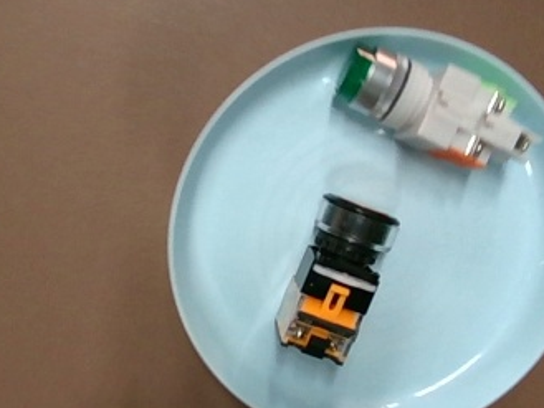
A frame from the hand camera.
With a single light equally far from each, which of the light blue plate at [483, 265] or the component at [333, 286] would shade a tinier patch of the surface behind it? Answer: the component
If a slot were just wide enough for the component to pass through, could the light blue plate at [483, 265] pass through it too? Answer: no
